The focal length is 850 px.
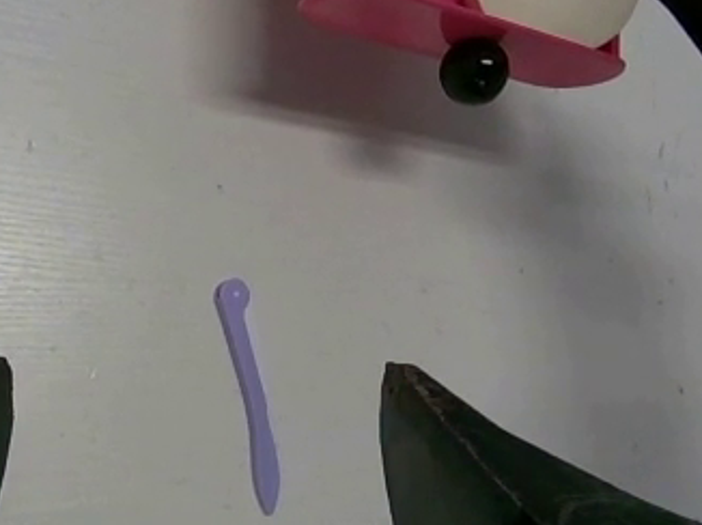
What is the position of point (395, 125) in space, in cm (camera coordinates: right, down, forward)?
(2.2, -7.4, 46.7)

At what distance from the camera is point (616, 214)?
0.57 m

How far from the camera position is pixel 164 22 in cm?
39.0

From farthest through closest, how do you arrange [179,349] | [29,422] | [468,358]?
1. [468,358]
2. [179,349]
3. [29,422]

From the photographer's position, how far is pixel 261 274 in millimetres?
397

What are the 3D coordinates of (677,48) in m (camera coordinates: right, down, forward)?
(0.233, -0.155, 0.656)

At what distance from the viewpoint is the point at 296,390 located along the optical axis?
39.6cm

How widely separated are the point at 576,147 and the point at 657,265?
10.0cm

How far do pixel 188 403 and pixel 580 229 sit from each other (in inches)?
11.48

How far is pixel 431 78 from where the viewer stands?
49.2 centimetres

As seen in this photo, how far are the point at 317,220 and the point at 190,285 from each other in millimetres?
80

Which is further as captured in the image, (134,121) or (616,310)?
(616,310)

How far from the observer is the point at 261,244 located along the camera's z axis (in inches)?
15.75

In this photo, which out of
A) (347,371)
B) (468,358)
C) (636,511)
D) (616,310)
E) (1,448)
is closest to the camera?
(636,511)

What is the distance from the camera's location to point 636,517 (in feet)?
0.28

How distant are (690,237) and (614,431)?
16.4 centimetres

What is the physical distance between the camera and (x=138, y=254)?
36.0cm

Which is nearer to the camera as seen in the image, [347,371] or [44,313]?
[44,313]

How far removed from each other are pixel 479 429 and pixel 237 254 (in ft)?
0.95

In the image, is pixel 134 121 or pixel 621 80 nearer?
pixel 134 121

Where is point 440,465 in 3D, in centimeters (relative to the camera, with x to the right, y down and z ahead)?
(1.1, 2.5, 10.7)

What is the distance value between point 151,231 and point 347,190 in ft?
0.38

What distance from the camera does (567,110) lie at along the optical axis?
22.17 inches
